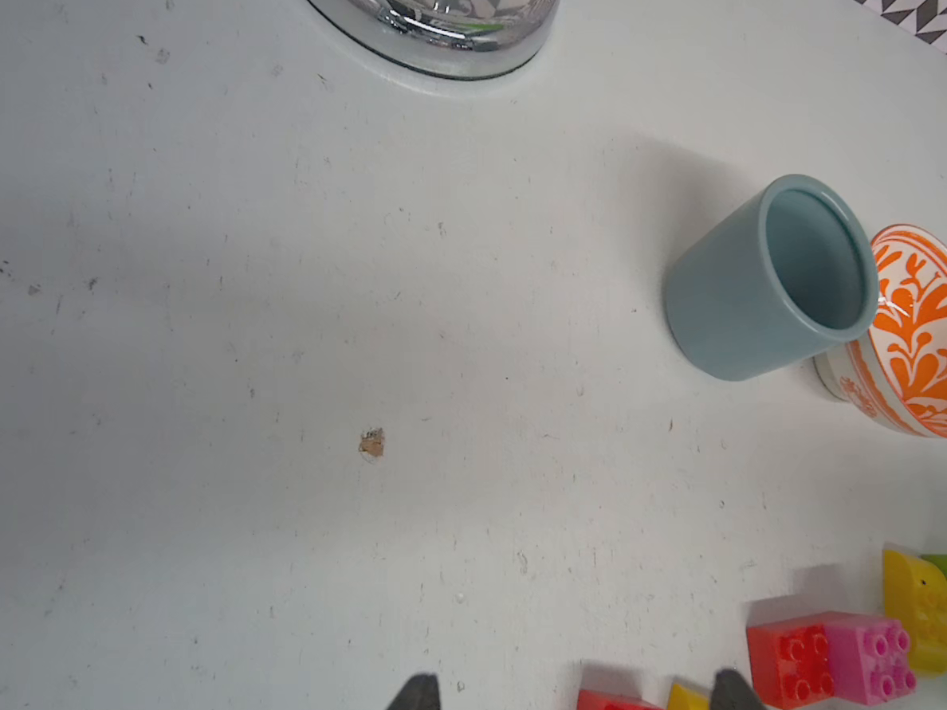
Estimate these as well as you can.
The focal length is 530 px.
Tell me: left or right, which way does the pink brick @ <871, 676> have to move in this photo to be in line with the gripper?
left
right or left: the yellow curved-end brick @ <919, 599> position relative to gripper in the photo?
right
Up or down in the image: which way must the pink brick @ <871, 676> move to reach the bowl @ <919, 374>?
up
Relative to the bowl @ <919, 374>, is the gripper positioned on the left or the right in this image?
left
Which vertical direction in the image is the yellow curved-end brick @ <919, 599> from the bowl @ <919, 374>? Answer up or down.
down
